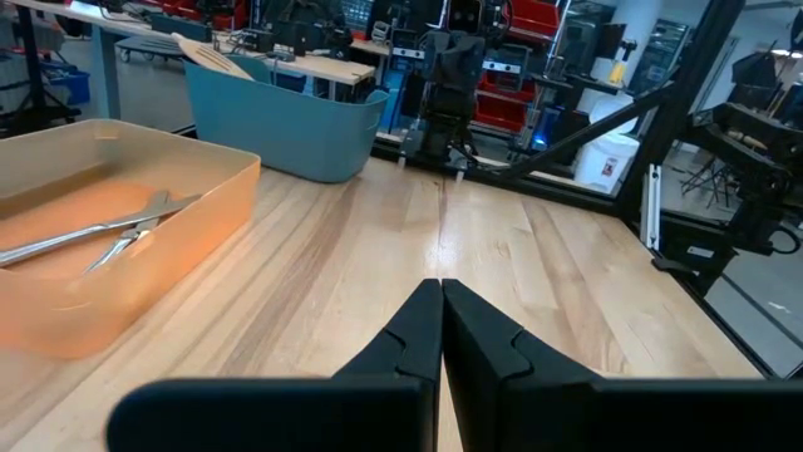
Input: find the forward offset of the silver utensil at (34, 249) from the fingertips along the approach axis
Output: 19.5 cm
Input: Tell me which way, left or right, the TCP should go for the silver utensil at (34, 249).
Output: left
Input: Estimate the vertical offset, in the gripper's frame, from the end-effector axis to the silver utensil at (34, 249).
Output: 6.7 cm down
